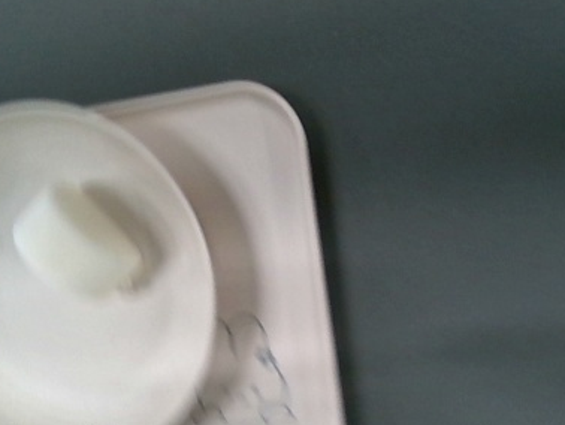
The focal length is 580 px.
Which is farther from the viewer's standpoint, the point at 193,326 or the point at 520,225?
the point at 193,326

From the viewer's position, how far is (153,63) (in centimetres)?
32.3

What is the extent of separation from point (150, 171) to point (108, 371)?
12.1cm

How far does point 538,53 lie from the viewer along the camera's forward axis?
27.2 cm

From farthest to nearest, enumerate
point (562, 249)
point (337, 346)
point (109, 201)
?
1. point (109, 201)
2. point (337, 346)
3. point (562, 249)

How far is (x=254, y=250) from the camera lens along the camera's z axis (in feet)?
1.022

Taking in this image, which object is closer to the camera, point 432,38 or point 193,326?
point 432,38

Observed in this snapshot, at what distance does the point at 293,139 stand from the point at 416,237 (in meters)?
0.080

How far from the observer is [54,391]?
0.351 meters

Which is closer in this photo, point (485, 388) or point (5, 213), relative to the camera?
point (485, 388)

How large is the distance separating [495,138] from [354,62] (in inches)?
3.13

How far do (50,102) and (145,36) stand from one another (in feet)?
0.228

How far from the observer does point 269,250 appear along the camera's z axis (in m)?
0.309

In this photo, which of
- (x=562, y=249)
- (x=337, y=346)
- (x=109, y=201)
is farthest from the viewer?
(x=109, y=201)

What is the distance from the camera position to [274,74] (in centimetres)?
30.6

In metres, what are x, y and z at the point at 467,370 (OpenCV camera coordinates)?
(0.095, 0.081, 0.289)

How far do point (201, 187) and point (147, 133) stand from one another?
0.042 m

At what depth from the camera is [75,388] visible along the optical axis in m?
0.347

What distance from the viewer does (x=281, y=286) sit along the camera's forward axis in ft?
1.012

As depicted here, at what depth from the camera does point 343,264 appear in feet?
0.993

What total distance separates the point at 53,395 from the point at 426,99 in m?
0.276

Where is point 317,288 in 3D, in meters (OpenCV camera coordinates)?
(0.019, 0.040, 0.302)

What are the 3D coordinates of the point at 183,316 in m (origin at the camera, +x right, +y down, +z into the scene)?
(-0.055, 0.059, 0.325)
